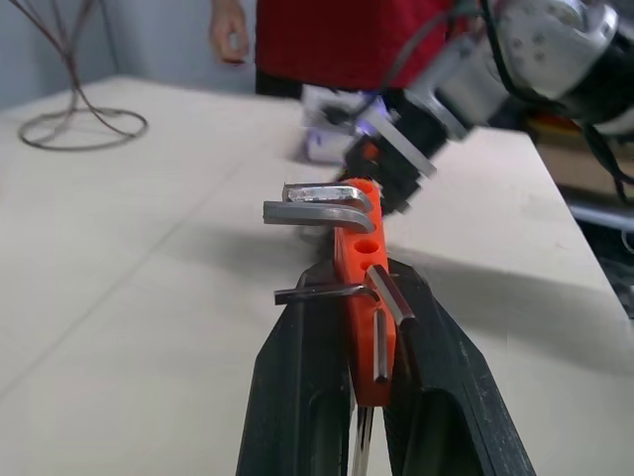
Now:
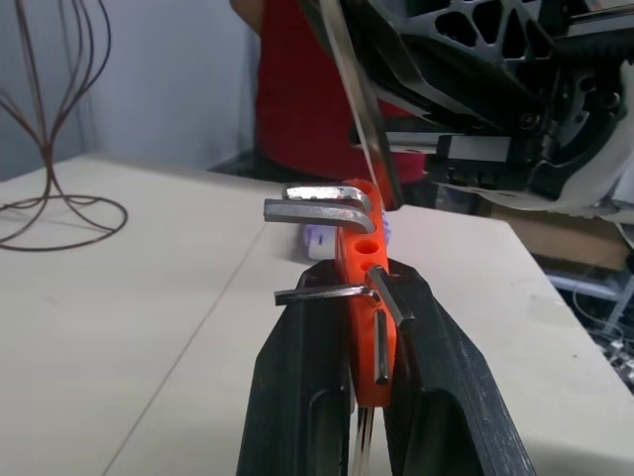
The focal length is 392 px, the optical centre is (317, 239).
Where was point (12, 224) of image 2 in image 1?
[46, 130]
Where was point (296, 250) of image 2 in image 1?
[296, 151]
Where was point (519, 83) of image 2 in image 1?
moved
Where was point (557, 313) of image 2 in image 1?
[556, 214]
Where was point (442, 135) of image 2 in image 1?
moved
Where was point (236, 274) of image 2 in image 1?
[238, 170]
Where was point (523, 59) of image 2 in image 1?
moved
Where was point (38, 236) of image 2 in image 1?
[66, 139]
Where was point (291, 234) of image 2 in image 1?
[297, 140]
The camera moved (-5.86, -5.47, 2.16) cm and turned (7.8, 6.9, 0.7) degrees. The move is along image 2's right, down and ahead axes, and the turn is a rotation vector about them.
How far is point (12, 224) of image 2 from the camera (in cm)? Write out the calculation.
In image 1: (46, 130)
Lens distortion: too large to triangulate
Estimated depth ≈ 45.4 cm
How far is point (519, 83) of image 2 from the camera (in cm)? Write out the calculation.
In image 1: it moved, so can't triangulate
Estimated depth ≈ 9.8 cm
